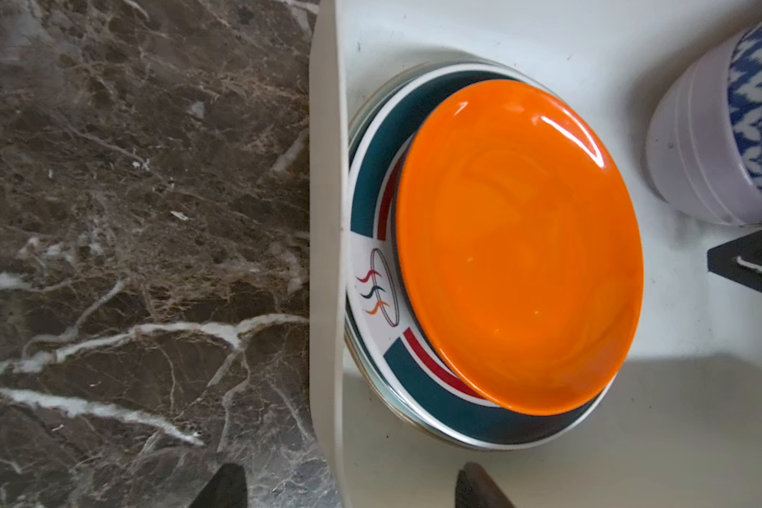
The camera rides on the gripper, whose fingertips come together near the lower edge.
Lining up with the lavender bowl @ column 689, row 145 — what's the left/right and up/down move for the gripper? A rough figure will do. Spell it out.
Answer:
twenty-two centimetres right, six centimetres up
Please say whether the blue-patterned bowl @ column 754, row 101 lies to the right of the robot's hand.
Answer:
yes
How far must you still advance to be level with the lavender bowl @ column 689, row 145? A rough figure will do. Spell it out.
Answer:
seventeen centimetres
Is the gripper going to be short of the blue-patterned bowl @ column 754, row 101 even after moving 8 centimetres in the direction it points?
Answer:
yes
